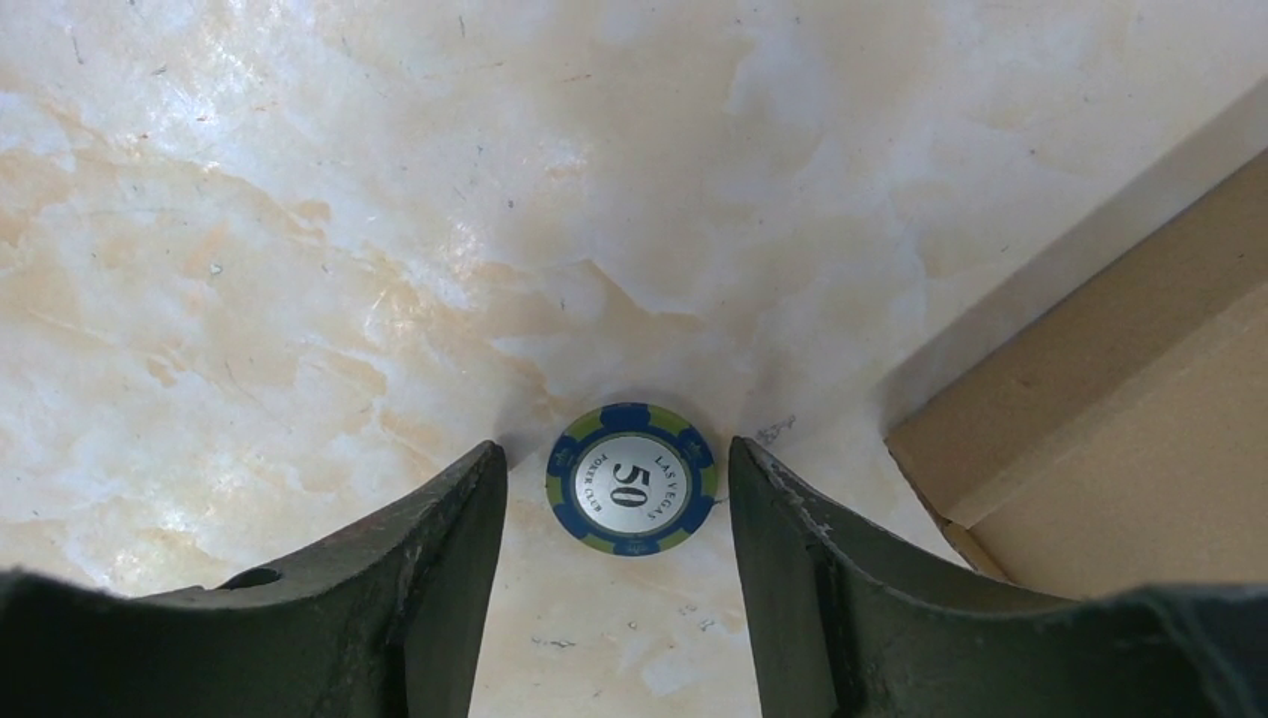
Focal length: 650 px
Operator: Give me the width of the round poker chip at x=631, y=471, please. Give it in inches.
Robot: 1.5 in
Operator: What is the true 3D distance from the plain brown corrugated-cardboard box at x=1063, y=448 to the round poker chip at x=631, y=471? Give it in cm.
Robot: 8.5 cm
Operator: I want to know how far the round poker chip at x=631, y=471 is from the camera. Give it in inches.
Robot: 5.8 in
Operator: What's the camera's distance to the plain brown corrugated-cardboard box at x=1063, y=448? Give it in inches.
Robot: 4.5 in
